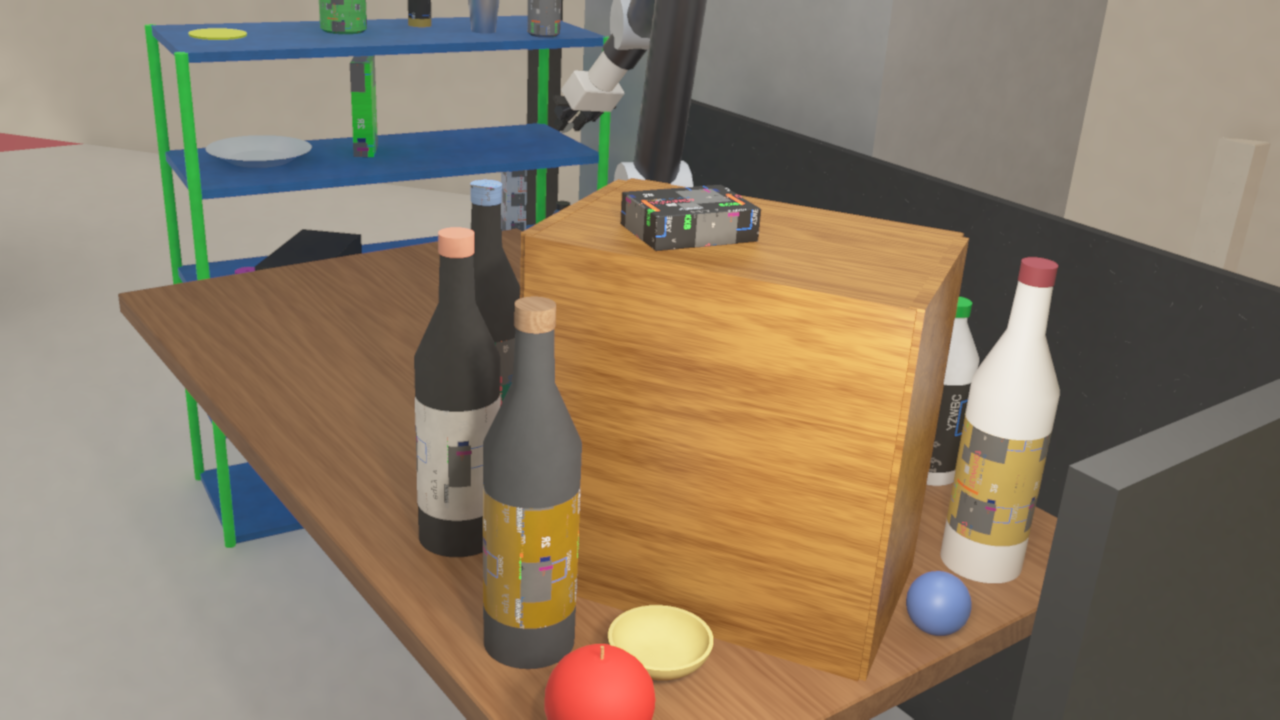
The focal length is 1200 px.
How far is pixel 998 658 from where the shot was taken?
1.787 metres

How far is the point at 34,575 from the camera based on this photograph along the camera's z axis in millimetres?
2196

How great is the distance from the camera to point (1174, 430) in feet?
1.500

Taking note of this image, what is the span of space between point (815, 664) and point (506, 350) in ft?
1.431

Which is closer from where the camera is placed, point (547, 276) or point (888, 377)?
point (888, 377)

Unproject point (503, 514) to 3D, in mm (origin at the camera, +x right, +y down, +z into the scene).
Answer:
(-104, 118, 916)

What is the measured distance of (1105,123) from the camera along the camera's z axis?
3.845 m

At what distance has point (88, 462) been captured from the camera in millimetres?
2577

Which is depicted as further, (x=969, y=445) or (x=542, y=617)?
(x=969, y=445)

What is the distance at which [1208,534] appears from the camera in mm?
472

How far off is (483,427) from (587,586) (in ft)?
0.549

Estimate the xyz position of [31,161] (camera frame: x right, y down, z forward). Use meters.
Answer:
(-2.350, -0.767, 4.645)

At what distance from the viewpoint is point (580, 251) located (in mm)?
936

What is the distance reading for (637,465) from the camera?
3.238 ft

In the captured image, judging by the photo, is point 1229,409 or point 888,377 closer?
point 1229,409

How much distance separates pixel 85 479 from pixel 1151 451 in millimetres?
2480

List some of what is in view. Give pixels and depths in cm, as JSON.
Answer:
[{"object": "ball", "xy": [938, 603], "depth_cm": 100.9}]

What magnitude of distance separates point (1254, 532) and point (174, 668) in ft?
6.077
